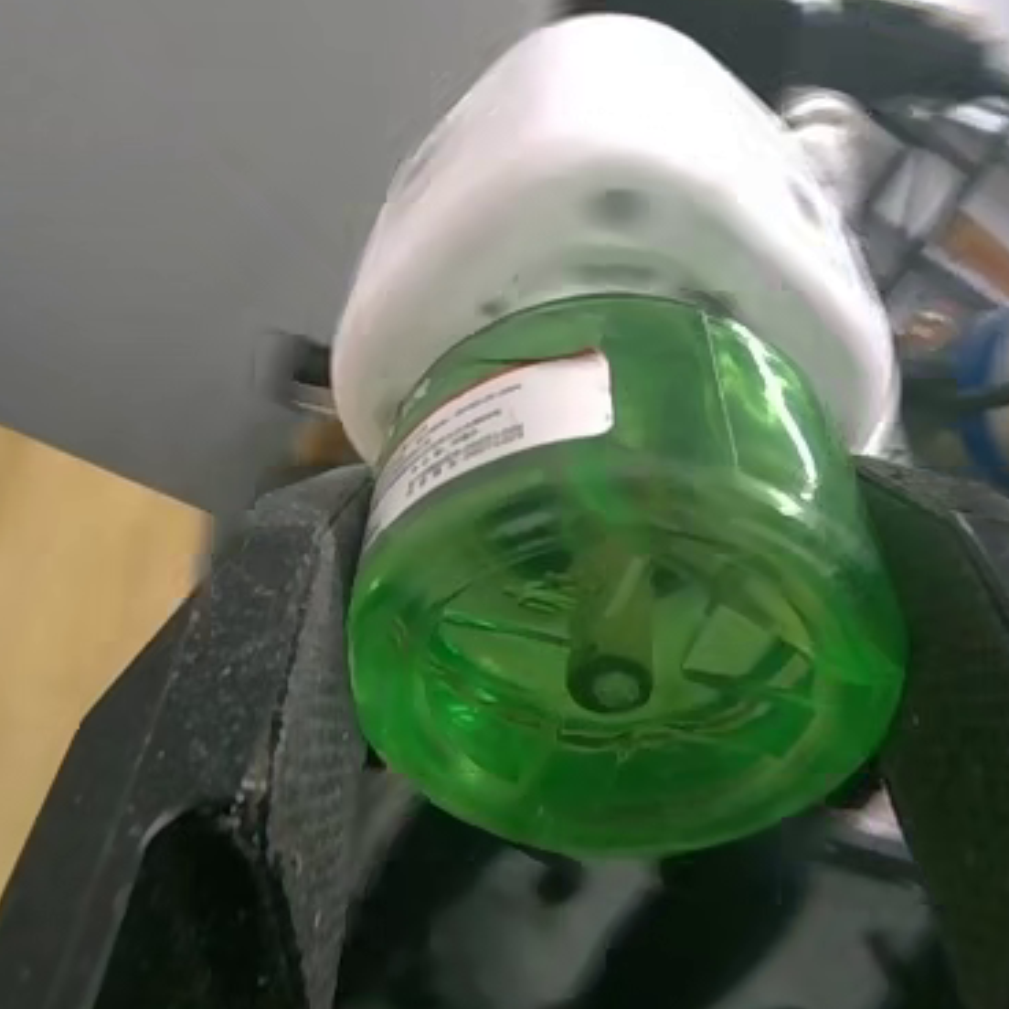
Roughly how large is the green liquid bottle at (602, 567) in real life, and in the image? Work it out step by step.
Physical span ≈ 4.8 cm
Opposite edges: (532, 308), (680, 850)
Span in pixels = sqrt((680 - 532)^2 + (850 - 308)^2) = 562 px
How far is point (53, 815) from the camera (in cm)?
6.1
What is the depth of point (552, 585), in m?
0.08
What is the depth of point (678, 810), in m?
0.09
